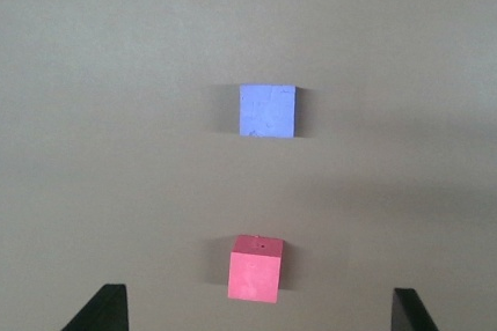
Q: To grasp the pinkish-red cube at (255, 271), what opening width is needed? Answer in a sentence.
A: I'd estimate 6.1 centimetres.
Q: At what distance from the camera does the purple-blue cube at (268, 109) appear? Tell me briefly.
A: About 50.7 centimetres.
